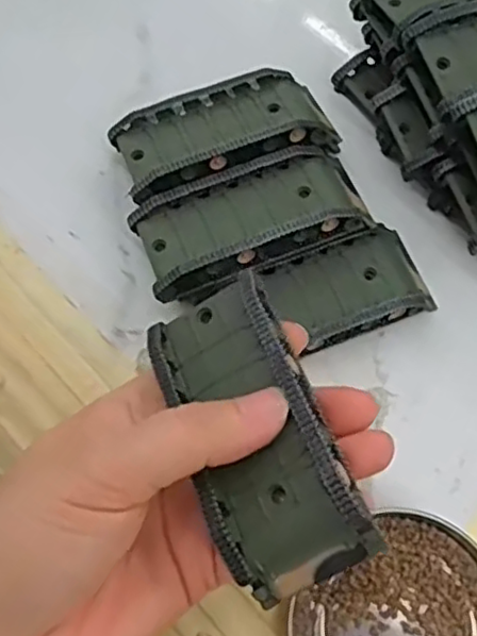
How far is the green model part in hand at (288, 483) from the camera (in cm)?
21.4
